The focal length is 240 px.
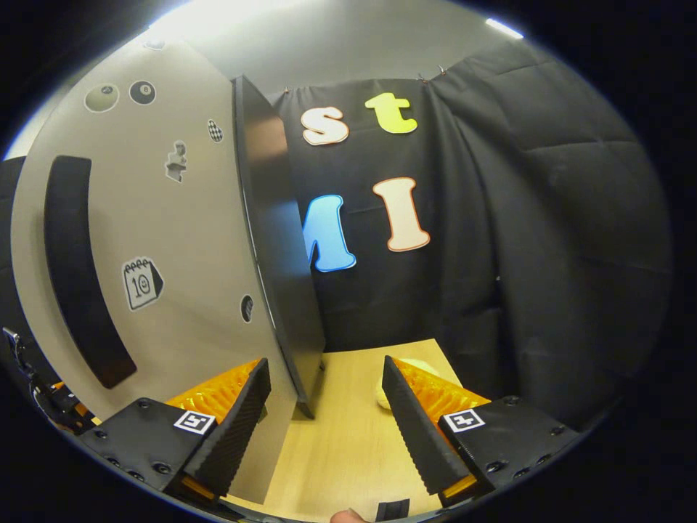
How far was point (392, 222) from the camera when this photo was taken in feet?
2.624

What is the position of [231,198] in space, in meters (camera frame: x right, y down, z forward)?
(-0.167, -0.106, 0.296)

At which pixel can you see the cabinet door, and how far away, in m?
[171,240], 0.169 m

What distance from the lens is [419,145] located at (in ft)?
2.530

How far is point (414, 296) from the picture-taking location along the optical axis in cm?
82.2

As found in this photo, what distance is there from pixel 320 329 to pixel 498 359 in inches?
29.91

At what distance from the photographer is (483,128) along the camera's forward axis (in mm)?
610

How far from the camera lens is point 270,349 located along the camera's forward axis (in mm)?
333

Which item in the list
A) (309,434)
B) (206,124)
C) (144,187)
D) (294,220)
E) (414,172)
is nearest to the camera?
(144,187)

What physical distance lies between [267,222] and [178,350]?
0.286 metres

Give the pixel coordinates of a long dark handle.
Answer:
(77, 269)

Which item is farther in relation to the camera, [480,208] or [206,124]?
[480,208]

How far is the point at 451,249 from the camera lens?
774mm

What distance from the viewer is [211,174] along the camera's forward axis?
0.807 feet

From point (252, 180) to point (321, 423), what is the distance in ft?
1.961

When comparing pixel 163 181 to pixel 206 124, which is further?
pixel 206 124

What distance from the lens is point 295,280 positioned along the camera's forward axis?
1.626ft

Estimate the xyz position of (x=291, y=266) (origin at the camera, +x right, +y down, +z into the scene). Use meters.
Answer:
(-0.122, 0.011, 0.485)

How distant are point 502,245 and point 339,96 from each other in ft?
3.124
